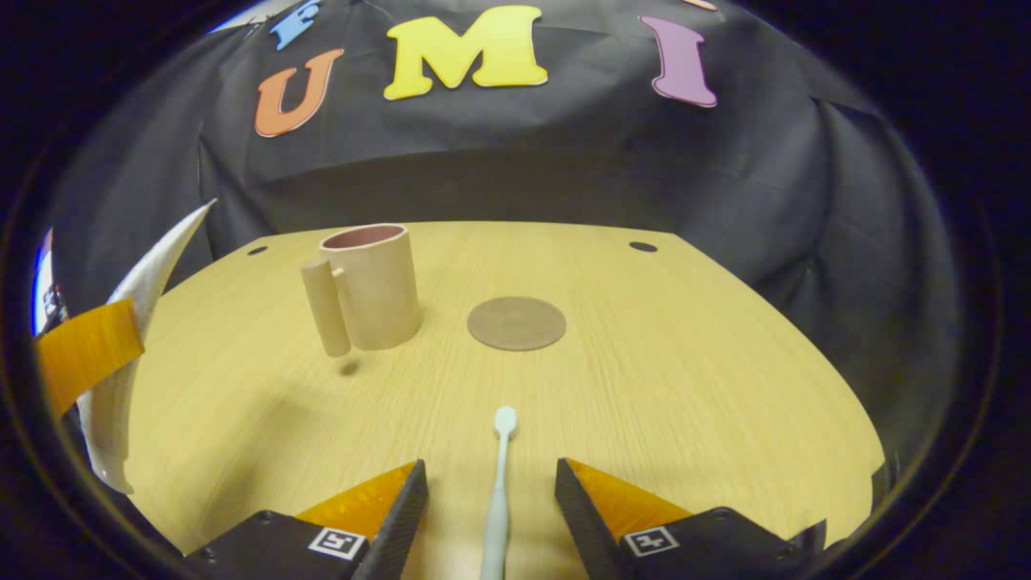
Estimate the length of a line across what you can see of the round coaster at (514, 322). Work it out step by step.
Real size ≈ 9.5 cm
Edge pixels: (467, 323), (565, 323)
Size in pixels = 565 − 467 = 98 px
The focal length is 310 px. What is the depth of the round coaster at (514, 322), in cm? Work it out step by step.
Distance = focal length × real size / size in pixels = 310 × 9.5 / 98 = 30.1 cm
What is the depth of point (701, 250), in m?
0.586
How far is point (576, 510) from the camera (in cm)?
10.3
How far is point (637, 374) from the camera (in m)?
0.227
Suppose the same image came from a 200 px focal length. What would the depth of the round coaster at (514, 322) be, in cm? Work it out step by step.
Distance = focal length × real size / size in pixels = 200 × 9.5 / 98 = 19.4 cm
